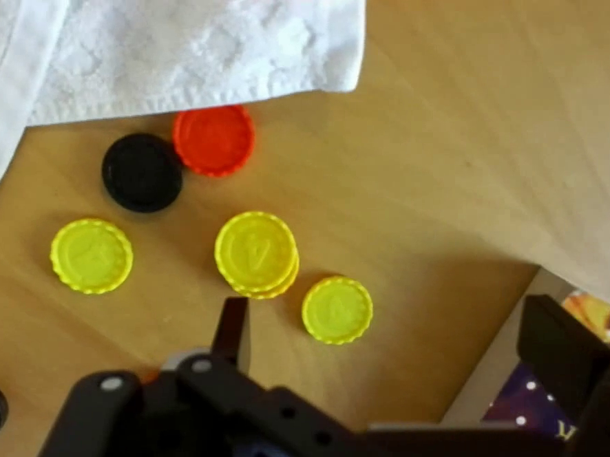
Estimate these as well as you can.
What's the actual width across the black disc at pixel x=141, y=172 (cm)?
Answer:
3.1 cm
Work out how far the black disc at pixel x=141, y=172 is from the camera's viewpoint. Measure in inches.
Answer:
7.9 in
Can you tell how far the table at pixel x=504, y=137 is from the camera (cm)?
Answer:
21.1 cm
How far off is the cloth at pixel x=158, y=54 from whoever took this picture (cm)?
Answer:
18.2 cm
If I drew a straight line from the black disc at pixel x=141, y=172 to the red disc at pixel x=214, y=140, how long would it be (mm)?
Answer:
32 mm
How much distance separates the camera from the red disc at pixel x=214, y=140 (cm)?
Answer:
19.9 cm
